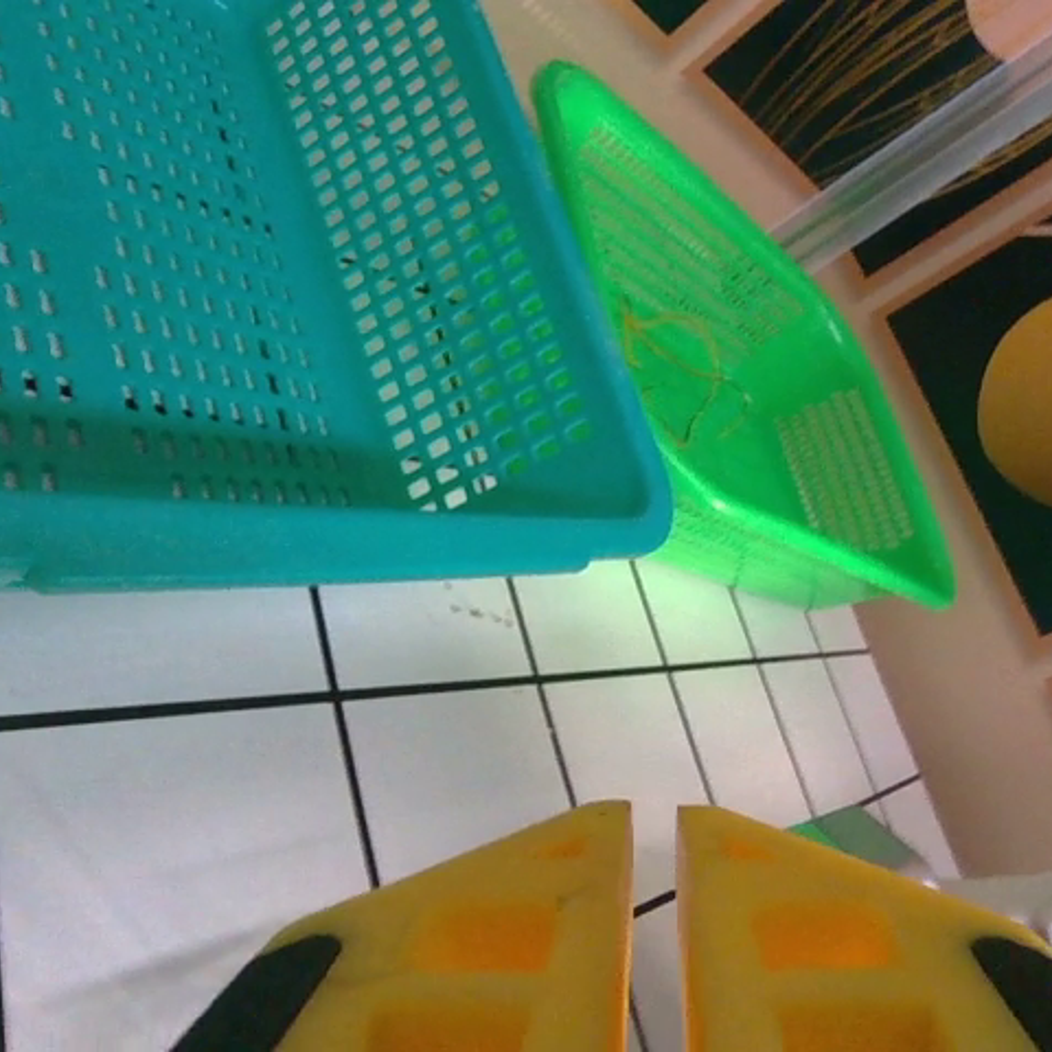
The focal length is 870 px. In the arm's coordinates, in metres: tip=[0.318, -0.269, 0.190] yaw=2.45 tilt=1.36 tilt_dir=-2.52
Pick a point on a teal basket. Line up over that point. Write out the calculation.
Teal basket: at (275, 323)
Going straight down, the gripper lands: below the image
Error right in the image ~ -0.023 m
Error up in the image ~ 0.249 m
Image right, in the arm's axes = (cos(yaw), sin(yaw)) = (cos(2.45), sin(2.45)) = (-0.770, 0.638)
Image up, in the arm's axes = (-sin(yaw), cos(yaw)) = (-0.638, -0.770)
Move = error right * image right + error up * image up = -0.023 * (-0.770, 0.638) + 0.249 * (-0.638, -0.770) = (-0.141, -0.206) m
Target = tip + move = (0.318, -0.269) + (-0.141, -0.206) = (0.177, -0.475) m
Distance to move = sqrt((-0.141)**2 + (-0.206)**2) = 0.250 m
Already lined up (within 0.02 m)? 0.250 >= 0.02, so no
